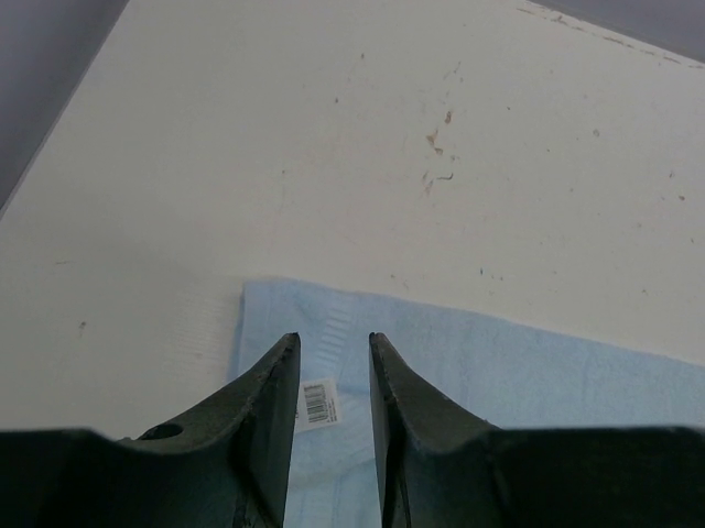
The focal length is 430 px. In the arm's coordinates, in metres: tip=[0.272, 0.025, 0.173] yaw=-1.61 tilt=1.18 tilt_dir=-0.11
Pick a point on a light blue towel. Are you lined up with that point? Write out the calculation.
Light blue towel: pixel (520, 376)
Where the gripper would land if it went straight down: (303, 378)
Offset right in the picture ~ 0.167 m
Offset up in the picture ~ 0.004 m
Picture right, in the arm's axes = (cos(yaw), sin(yaw)) = (cos(-1.61), sin(-1.61)) = (-0.039, -0.999)
Picture up, in the arm's axes = (-sin(yaw), cos(yaw)) = (0.999, -0.039)
Move = offset right * picture right + offset up * picture up = 0.167 * (-0.039, -0.999) + 0.004 * (0.999, -0.039) = (-0.003, -0.167) m
Goal = tip + move = (0.272, 0.025) + (-0.003, -0.167) = (0.269, -0.142) m
Length of the move = sqrt((-0.003)**2 + (-0.167)**2) = 0.167 m
Lined up (within 0.02 m)? 0.167 >= 0.02, so no
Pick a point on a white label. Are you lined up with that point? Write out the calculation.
White label: pixel (320, 404)
Where the gripper would land if it went straight down: (303, 378)
Offset right in the picture ~ 0.012 m
Offset up in the picture ~ -0.018 m
Picture right, in the arm's axes = (cos(yaw), sin(yaw)) = (cos(-1.61), sin(-1.61)) = (-0.039, -0.999)
Picture up, in the arm's axes = (-sin(yaw), cos(yaw)) = (0.999, -0.039)
Move = offset right * picture right + offset up * picture up = 0.012 * (-0.039, -0.999) + (-0.018) * (0.999, -0.039) = (-0.018, -0.011) m
Goal = tip + move = (0.272, 0.025) + (-0.018, -0.011) = (0.254, 0.014) m
Length of the move = sqrt((-0.018)**2 + (-0.011)**2) = 0.021 m
Lined up (within 0.02 m)? 0.021 >= 0.02, so no
